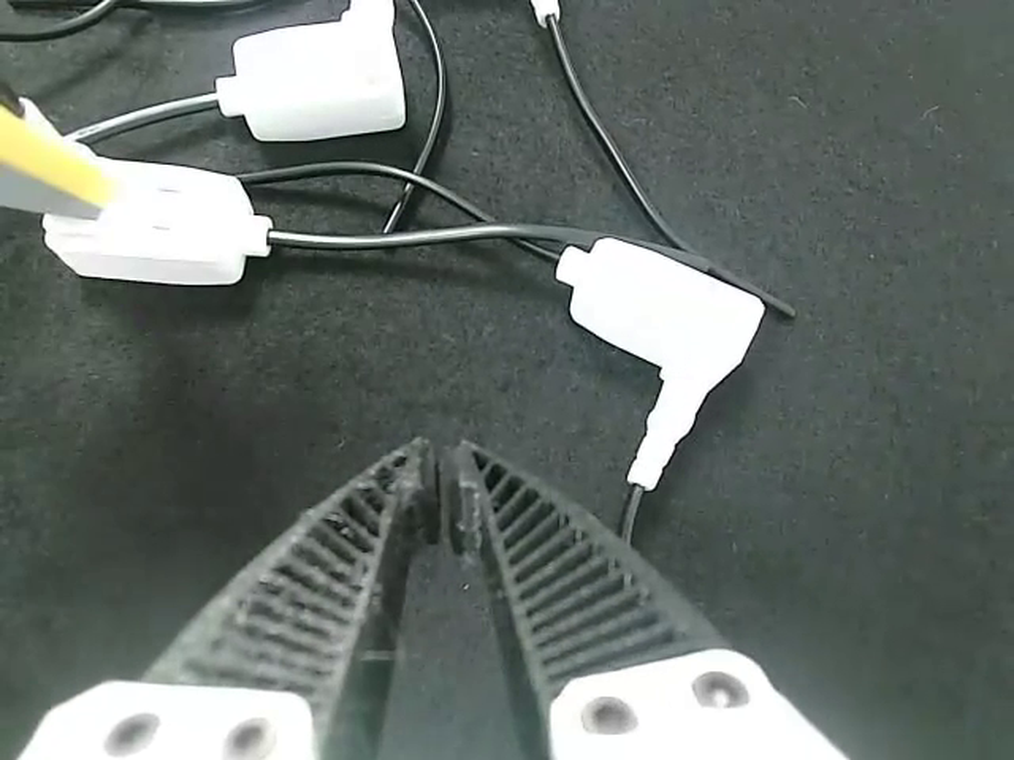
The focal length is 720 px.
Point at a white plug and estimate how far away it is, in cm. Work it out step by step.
Pixel: (181, 225)
Edge pixels: (151, 282), (162, 166)
Size in pixels = sqrt((162 - 151)**2 + (282 - 166)**2) = 117 px
True size ~ 3.3 cm
Distance = focal length * true size / size in pixels = 720 * 3.3 / 117 = 20.3 cm
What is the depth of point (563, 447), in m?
0.20
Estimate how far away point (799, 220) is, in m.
0.23
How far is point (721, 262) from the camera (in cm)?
22.7
